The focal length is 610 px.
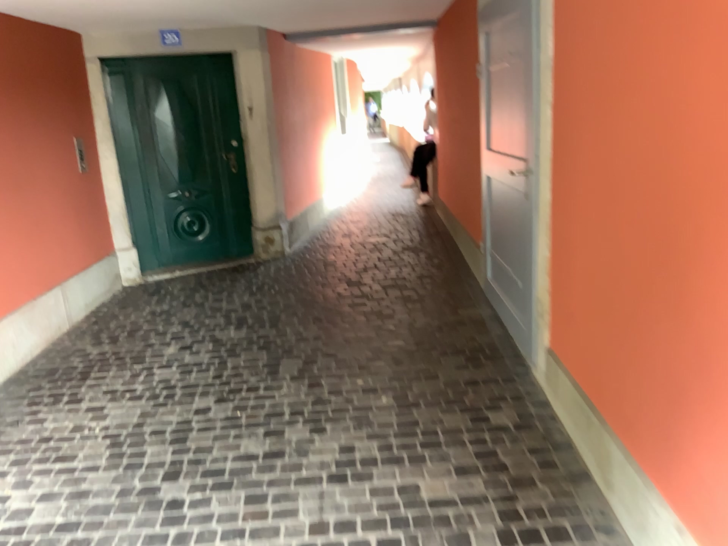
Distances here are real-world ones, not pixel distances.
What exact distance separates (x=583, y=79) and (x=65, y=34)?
3.65 metres

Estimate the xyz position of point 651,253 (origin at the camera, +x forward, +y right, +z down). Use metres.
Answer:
(1.80, 0.87, -0.06)

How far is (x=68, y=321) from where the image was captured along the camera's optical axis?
169 inches

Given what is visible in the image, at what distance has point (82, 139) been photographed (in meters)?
4.70

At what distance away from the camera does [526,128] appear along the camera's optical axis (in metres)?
3.06

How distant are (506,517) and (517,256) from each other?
63.8 inches

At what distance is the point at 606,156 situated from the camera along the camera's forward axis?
2.11m

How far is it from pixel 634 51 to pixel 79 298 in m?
3.97

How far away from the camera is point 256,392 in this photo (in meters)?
3.26

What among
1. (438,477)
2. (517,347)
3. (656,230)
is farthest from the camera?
(517,347)

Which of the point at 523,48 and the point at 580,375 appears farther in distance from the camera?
the point at 523,48

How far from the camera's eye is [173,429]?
294cm

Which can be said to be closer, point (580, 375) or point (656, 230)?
point (656, 230)

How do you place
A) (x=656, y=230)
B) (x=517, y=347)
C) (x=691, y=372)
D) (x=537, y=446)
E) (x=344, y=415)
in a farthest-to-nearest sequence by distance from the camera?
(x=517, y=347), (x=344, y=415), (x=537, y=446), (x=656, y=230), (x=691, y=372)

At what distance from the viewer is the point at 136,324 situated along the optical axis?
4.49 meters

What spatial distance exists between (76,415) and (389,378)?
1.64 m

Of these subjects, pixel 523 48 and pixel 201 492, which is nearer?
pixel 201 492

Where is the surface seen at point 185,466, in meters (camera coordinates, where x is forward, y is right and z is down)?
(2.62, -0.74, 0.83)

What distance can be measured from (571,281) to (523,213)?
2.70ft

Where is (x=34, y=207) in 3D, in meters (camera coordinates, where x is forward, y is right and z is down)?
(3.94, -2.09, -0.43)

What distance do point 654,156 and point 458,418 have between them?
156 cm

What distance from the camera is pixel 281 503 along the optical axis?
2.33 metres

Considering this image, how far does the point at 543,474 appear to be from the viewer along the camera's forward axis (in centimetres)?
240
